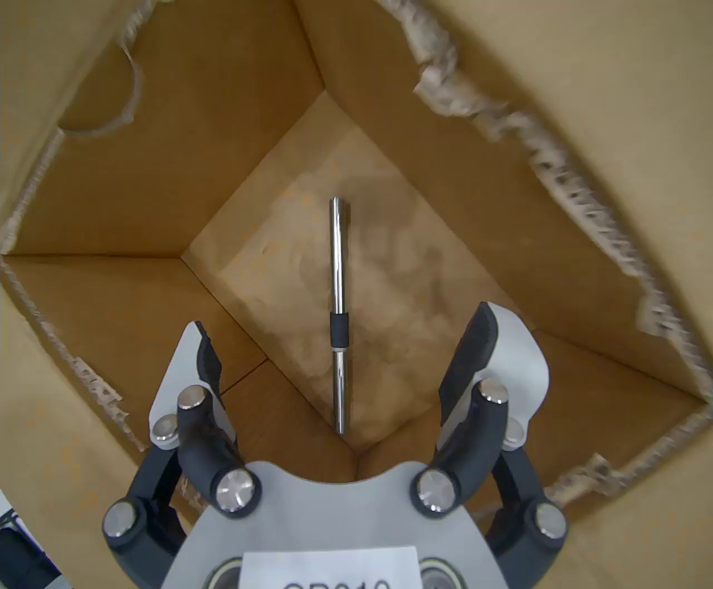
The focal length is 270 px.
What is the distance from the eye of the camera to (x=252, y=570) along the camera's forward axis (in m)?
0.045

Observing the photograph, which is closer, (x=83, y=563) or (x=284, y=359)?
(x=83, y=563)

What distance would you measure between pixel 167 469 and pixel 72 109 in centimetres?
17.2

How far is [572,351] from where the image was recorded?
18.3 cm

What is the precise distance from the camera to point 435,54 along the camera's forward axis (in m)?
0.092

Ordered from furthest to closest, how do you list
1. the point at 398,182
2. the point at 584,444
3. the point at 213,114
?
the point at 398,182
the point at 213,114
the point at 584,444

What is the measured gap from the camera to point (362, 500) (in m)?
0.056

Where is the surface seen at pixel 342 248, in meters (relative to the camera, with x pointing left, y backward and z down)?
(0.007, -0.246, -0.039)

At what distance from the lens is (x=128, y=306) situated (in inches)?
7.56

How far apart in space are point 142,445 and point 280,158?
239 millimetres

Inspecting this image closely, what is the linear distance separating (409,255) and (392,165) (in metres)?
0.082

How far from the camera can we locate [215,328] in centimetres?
24.8

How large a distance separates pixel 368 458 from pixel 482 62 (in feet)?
0.990

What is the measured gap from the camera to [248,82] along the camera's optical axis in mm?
178

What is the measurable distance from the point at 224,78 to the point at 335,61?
7.2cm

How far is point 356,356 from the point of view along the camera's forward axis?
26.6 centimetres

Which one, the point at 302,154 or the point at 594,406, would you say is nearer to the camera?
the point at 594,406

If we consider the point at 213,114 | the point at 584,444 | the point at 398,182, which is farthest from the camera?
the point at 398,182

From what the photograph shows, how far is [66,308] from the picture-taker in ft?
0.509

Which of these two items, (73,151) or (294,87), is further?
(294,87)

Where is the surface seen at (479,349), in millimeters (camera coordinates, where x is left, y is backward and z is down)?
(-42, -85, 18)

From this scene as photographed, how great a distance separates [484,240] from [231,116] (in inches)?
8.16

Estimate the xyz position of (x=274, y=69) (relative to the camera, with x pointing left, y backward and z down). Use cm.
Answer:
(5.3, -18.4, -16.0)
